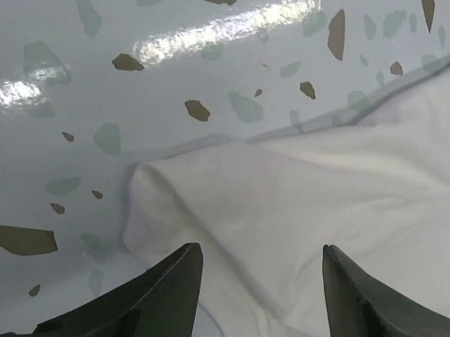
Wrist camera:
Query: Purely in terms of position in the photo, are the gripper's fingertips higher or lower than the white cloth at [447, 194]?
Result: lower
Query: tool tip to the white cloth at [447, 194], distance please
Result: 0.20 m
